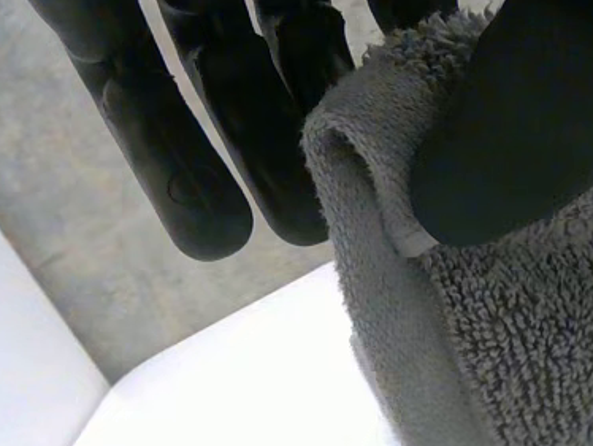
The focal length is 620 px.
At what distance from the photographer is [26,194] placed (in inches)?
25.45

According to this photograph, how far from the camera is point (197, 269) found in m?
0.658

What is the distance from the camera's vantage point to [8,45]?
0.618 metres

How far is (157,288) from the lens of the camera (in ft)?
2.173

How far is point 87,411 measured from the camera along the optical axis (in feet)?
1.959

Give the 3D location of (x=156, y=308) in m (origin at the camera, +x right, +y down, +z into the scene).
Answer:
(-0.144, 0.090, 0.667)

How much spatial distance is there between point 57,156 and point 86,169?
0.093 ft

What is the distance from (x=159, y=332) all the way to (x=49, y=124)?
23.1 cm

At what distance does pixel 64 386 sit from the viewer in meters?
0.591

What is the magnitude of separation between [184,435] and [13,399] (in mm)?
180

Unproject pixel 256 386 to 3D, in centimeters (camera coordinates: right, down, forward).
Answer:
(-2.7, 11.4, 43.5)

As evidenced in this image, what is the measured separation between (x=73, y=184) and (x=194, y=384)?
0.252 m

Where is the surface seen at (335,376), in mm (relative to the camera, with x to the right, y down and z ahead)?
(24, 95, 381)

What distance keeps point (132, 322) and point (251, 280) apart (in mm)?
132

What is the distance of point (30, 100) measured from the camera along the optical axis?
0.628m

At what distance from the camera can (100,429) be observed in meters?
0.541

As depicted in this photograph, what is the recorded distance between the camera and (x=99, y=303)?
2.188ft

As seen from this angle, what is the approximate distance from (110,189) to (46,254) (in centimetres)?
9.4
